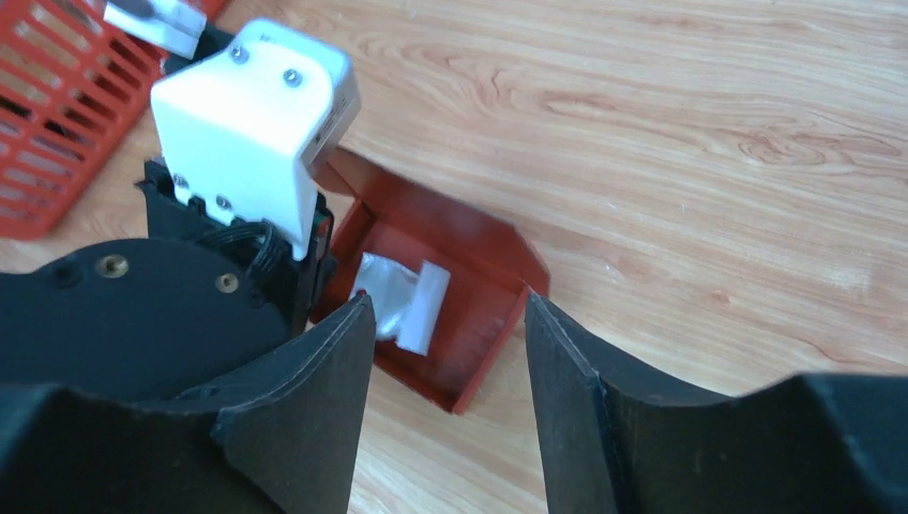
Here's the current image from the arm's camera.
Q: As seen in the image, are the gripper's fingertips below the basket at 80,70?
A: yep
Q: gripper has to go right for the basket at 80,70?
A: nope
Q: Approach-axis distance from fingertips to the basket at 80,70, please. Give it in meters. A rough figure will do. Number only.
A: 0.23
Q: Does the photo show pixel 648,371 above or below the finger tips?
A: below
